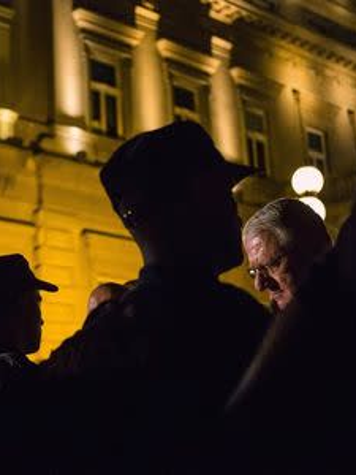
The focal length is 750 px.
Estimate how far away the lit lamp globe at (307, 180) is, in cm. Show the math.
Edge pixels: (290, 180), (324, 180)
Actual size ≈ 33.4 cm
Apparent size = 324 − 290 = 34 px
Depth = focal length × actual size ÷ apparent size = 750 × 33.4 ÷ 34 = 736.8 cm
